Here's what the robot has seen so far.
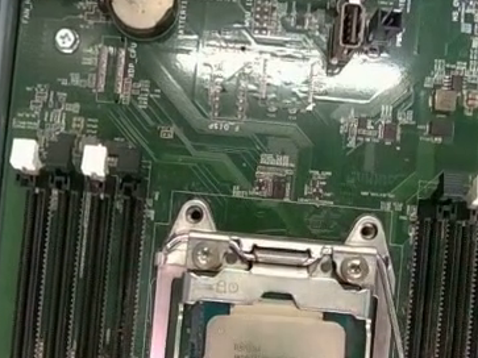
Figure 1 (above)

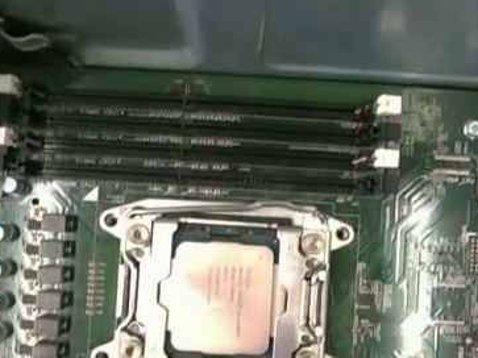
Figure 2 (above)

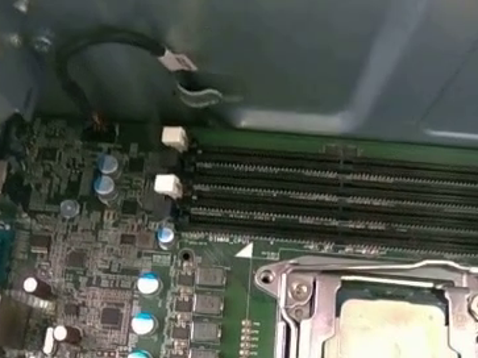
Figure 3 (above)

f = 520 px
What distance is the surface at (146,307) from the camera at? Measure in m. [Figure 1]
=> 0.161
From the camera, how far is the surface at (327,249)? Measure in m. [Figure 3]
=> 0.206
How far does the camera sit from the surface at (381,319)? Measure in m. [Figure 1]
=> 0.162
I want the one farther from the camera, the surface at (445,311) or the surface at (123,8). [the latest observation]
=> surface at (445,311)
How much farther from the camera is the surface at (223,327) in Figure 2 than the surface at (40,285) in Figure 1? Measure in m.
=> 0.038
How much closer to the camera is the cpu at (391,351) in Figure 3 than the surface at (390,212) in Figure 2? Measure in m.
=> 0.029
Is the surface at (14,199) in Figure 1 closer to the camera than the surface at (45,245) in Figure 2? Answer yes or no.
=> yes
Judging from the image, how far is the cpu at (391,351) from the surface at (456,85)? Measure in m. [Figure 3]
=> 0.097
